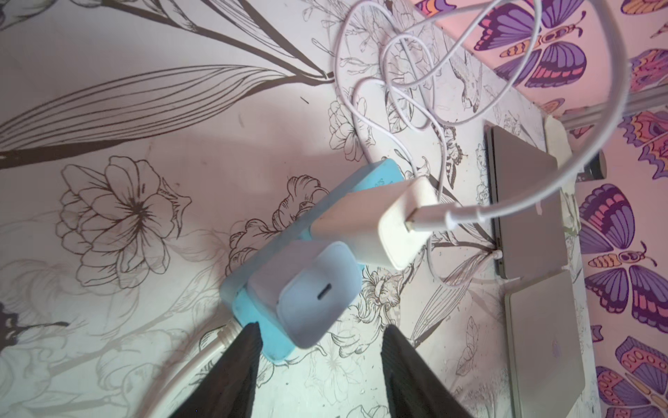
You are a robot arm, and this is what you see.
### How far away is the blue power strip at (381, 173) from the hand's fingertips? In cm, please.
12.5 cm.

